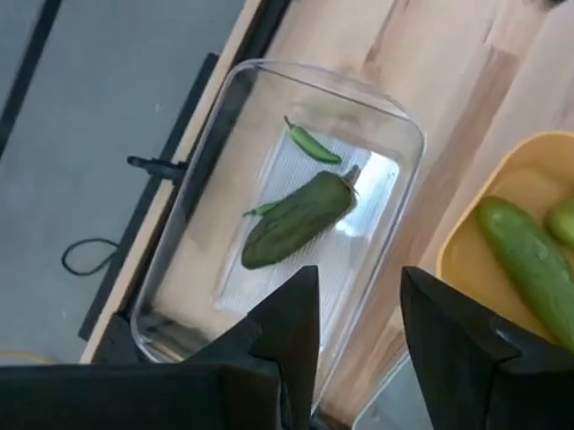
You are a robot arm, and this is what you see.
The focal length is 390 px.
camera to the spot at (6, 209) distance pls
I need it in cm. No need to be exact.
It's 163 centimetres away.
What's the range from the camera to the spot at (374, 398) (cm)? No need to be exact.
That's 35 centimetres.
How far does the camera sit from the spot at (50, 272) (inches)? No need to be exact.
It's about 61 inches away.
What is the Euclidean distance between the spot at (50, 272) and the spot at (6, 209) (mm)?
Best guess: 330 millimetres.
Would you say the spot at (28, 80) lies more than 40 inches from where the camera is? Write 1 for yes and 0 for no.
1
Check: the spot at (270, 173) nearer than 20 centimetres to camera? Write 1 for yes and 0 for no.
0
